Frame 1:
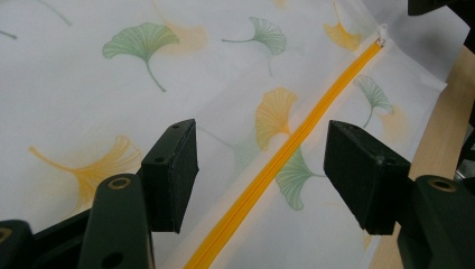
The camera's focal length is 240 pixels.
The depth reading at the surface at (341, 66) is 24.8cm.
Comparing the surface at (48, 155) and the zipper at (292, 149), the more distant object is the zipper at (292, 149).
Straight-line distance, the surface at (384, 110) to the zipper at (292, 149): 12.1cm.
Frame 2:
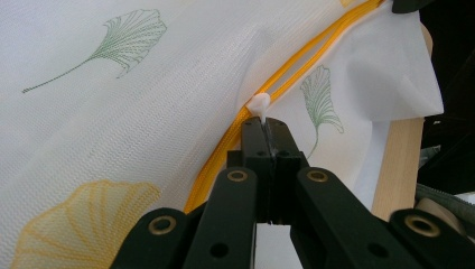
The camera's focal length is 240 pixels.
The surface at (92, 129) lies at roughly 10.8cm from the camera.
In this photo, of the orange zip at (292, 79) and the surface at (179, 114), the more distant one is the orange zip at (292, 79).
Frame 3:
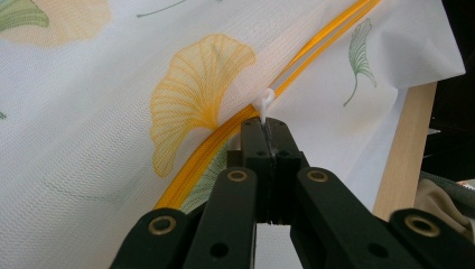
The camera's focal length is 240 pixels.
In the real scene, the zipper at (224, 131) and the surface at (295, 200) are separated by 5.2cm, point to point.
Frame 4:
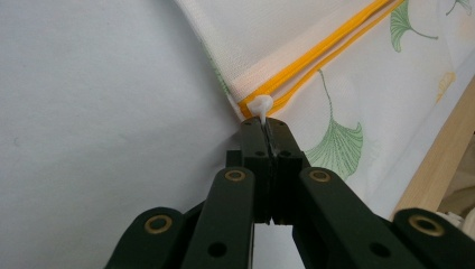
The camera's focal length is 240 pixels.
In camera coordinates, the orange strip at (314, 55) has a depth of 16.1cm.
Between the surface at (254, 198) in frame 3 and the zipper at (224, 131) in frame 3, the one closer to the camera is the surface at (254, 198) in frame 3.
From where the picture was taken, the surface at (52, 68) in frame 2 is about 11.1cm away.
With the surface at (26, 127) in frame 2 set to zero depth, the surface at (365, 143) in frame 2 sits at 8.4cm.
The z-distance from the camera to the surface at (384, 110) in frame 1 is 24.6cm.
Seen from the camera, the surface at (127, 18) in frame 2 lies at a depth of 13.3cm.
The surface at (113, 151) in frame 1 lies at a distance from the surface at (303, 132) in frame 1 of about 14.4cm.
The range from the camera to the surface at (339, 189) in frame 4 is 6.6cm.
